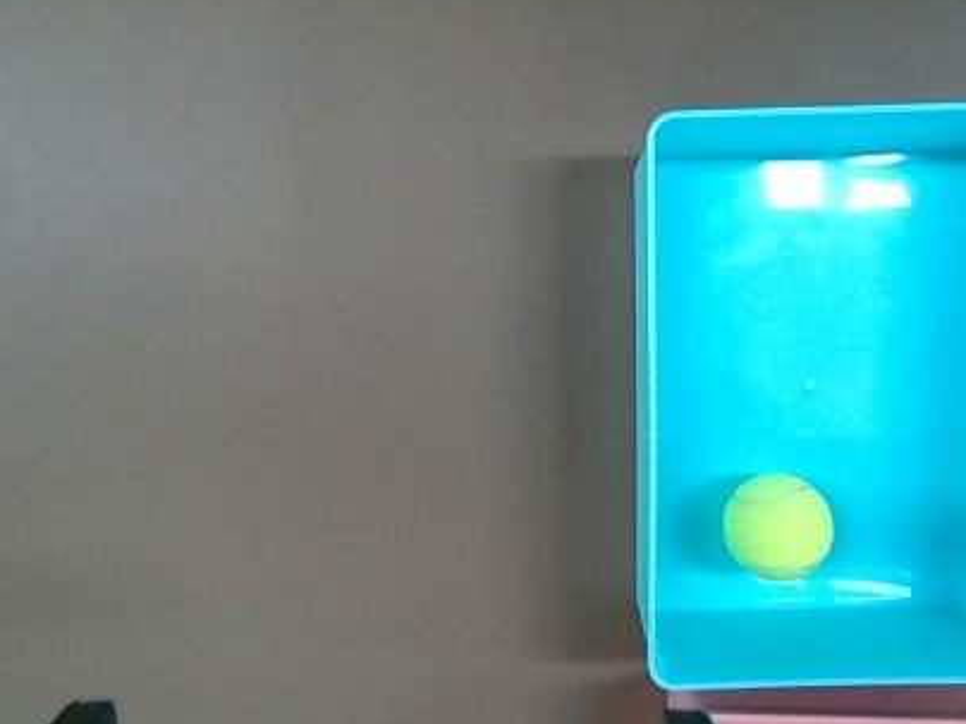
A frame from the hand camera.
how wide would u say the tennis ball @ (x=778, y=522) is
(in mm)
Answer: 65 mm wide.
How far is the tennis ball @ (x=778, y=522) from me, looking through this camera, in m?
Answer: 0.556 m.
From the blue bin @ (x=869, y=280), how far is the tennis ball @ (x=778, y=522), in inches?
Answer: It's about 6.6 in.
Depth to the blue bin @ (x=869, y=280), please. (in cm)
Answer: 58.7 cm or so.
